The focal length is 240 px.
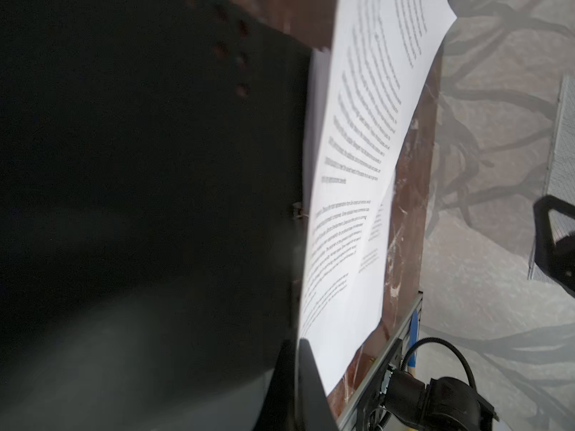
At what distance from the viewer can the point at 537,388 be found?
0.527 meters

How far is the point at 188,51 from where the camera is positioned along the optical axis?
11.4cm

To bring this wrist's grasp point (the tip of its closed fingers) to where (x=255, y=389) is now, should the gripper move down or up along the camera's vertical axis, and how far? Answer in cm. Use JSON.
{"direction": "down", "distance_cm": 6.8}

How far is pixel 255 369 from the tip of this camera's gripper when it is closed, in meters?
0.101

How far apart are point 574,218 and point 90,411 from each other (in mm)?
377

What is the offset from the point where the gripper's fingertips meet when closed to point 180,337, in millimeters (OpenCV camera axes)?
(-58, 9, 34)

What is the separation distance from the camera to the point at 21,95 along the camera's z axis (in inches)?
3.07

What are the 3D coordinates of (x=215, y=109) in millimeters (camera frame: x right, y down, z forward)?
(-37, -52, 127)

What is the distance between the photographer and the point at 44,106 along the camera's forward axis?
8.2 cm

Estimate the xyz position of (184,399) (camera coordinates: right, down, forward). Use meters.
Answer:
(-0.056, 0.094, 0.135)

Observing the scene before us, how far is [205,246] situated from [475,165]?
65.9 cm

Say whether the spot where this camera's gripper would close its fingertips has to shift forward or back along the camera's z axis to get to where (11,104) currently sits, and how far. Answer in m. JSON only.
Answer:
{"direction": "back", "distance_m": 0.017}

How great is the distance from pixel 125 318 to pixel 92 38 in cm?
10.3

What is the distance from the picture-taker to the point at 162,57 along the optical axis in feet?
0.348

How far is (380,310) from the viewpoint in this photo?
384mm

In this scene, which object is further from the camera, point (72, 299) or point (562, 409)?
point (562, 409)

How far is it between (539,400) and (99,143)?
2.888 ft

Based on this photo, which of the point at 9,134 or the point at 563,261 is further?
the point at 563,261

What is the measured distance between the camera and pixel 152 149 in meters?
0.107

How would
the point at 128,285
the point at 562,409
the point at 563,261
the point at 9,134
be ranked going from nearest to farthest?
the point at 9,134
the point at 128,285
the point at 563,261
the point at 562,409

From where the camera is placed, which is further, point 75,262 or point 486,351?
point 486,351

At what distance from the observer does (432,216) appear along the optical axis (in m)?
0.622

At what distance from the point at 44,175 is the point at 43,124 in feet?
0.051

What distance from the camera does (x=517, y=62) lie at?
49.3cm

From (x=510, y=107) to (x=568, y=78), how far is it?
129 millimetres

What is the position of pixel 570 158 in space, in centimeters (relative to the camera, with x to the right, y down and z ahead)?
(56.1, -10.5, 45.7)

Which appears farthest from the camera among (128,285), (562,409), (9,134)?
(562,409)
